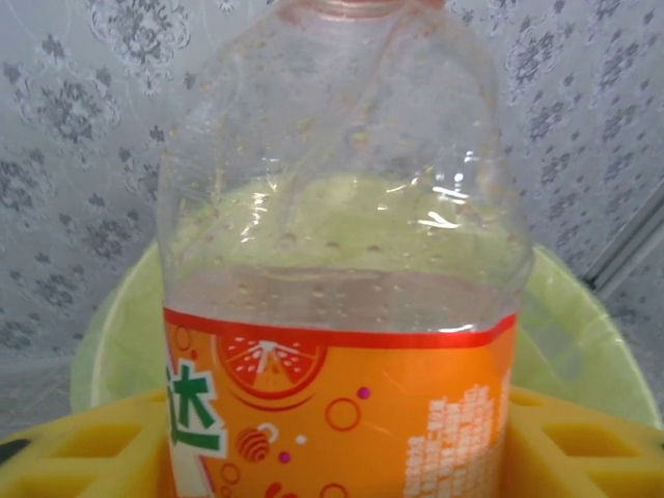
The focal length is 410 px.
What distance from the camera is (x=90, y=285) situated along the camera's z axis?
424mm

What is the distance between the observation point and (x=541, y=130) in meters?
0.463

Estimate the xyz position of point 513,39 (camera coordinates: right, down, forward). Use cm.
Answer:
(16.2, -19.4, 37.2)

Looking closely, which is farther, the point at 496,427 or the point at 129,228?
the point at 129,228

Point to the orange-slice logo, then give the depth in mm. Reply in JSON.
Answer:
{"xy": [272, 362], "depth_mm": 55}

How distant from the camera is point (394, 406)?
0.055 meters

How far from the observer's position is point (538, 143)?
0.478 metres

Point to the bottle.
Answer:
(342, 188)

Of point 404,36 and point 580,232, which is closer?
point 404,36

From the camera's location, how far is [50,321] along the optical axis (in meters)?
0.440

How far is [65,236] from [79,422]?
37.1 centimetres

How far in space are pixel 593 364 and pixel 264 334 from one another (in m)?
0.233

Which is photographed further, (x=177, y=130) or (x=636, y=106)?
(x=636, y=106)

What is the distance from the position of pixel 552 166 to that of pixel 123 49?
1.587ft

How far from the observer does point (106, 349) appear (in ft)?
0.548

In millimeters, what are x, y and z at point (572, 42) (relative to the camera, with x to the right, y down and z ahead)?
(230, -203, 393)

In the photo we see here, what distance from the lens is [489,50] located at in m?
0.372

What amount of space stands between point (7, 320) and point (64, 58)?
29.5 cm

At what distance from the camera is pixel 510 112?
16.98 inches
